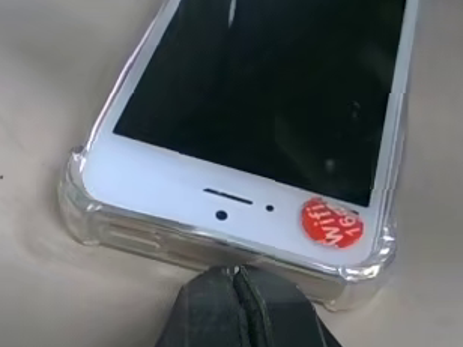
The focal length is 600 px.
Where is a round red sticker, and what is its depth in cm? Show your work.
Location: (331, 224)
Endpoints: (302, 213), (359, 236)
Apparent size = sqrt((359 - 302)^2 + (236 - 213)^2) = 61 px
Actual size: about 1.1 cm
Depth = focal length * actual size / apparent size = 600 * 1.1 / 61 = 10.8 cm
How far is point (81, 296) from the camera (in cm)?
10.5
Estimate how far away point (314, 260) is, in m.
0.103
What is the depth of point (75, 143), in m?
0.122
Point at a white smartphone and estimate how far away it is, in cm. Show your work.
Location: (247, 126)
Endpoints: (146, 33), (403, 99)
Apparent size = sqrt((403 - 146)^2 + (99 - 33)^2) = 265 px
Actual size: about 5.7 cm
Depth = focal length * actual size / apparent size = 600 * 5.7 / 265 = 12.9 cm
